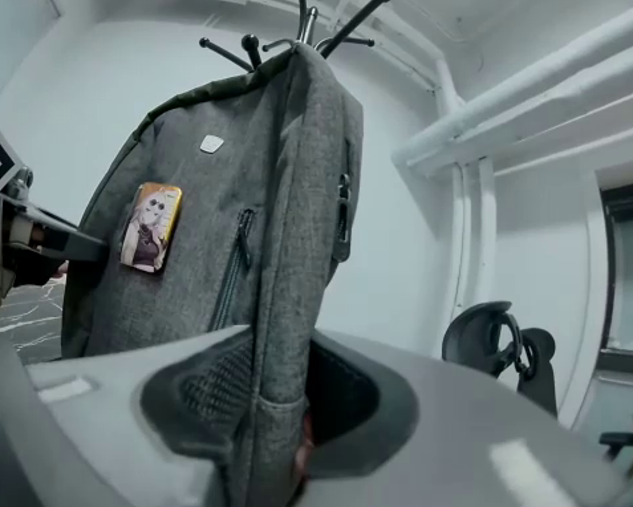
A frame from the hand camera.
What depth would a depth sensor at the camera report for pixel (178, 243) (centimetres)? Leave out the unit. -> 12.6
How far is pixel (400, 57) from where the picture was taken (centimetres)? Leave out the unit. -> 103.4
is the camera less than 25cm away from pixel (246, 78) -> yes
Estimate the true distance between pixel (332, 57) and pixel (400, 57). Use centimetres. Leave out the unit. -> 51.1
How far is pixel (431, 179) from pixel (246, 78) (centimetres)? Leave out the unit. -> 171.7
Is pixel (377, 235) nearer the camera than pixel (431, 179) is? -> yes
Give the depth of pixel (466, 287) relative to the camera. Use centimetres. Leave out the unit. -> 105.4
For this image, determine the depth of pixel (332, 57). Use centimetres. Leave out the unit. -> 111.9
